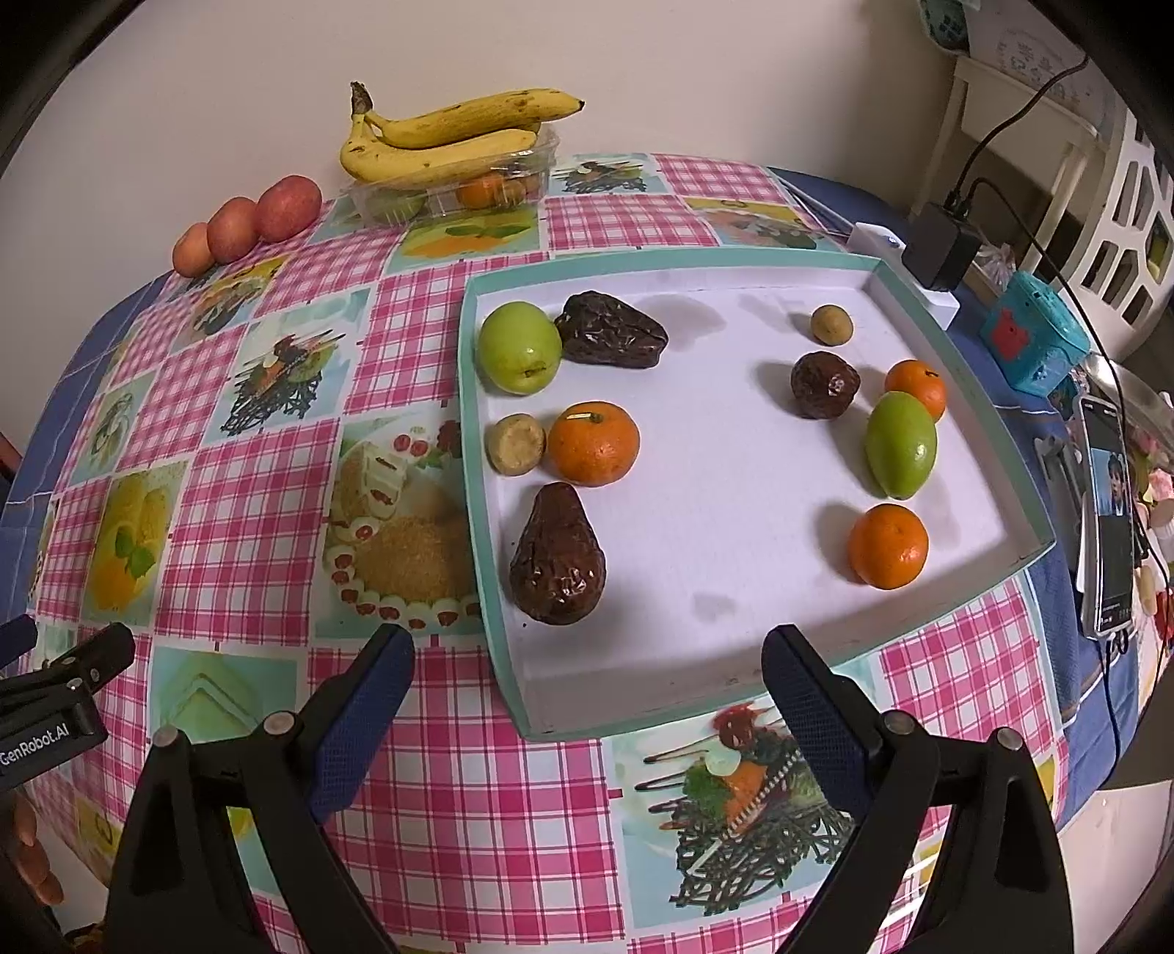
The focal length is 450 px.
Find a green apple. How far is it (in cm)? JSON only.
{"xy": [519, 346], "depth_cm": 18.8}
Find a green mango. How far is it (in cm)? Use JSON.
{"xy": [902, 432], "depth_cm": 16.7}
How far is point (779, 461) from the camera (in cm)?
19.7
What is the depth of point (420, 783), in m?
0.14
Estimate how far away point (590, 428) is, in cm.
17.2
